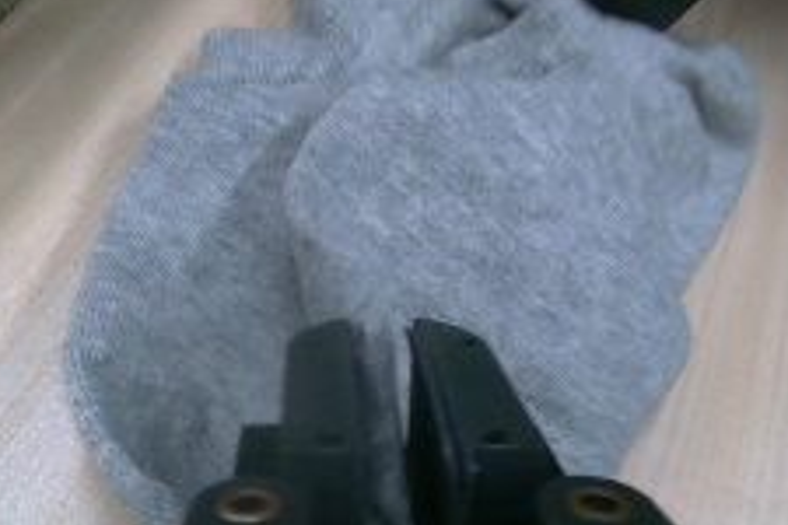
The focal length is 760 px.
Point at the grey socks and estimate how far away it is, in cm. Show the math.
Position in the image: (478, 180)
Opposite edges: (141, 148), (664, 393)
Size in pixels = √((664 − 141)² + (393 − 148)²) = 578 px
Actual size ≈ 9.1 cm
Distance = focal length × actual size / size in pixels = 760 × 9.1 / 578 = 12.0 cm
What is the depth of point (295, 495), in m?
0.067
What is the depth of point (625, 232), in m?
0.129
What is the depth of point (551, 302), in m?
0.115
